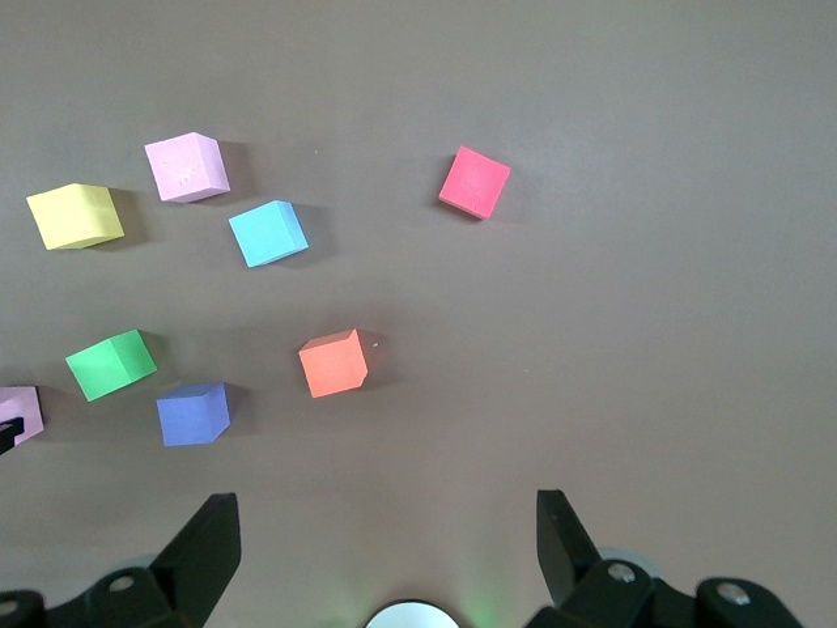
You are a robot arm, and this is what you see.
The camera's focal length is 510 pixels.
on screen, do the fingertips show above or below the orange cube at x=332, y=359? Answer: Below.
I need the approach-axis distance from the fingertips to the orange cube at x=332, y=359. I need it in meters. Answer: 0.428 meters.
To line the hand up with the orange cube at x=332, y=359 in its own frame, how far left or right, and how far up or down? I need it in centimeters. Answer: 8.9 centimeters to the left / 4.0 centimeters down.
